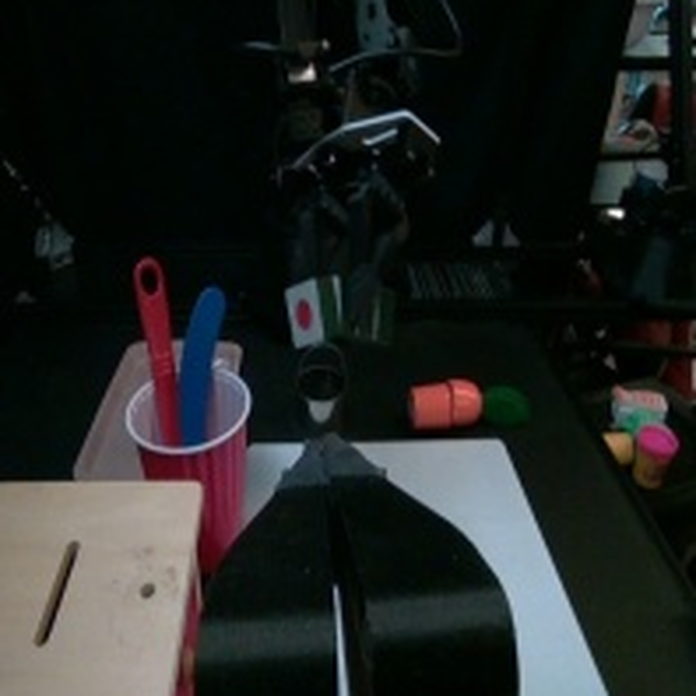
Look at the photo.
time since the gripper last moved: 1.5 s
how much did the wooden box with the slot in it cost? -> i can't tell the price of the wooden box from a photo.
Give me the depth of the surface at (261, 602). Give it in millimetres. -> 84
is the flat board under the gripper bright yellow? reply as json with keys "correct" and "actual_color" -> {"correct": false, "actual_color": "white"}
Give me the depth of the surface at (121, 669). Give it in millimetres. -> 218
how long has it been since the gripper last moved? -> it's been 1.5 s since the gripper last moved.
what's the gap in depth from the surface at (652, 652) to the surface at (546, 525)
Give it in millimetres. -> 65
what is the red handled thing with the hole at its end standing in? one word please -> cup
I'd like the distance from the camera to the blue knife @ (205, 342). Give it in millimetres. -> 344
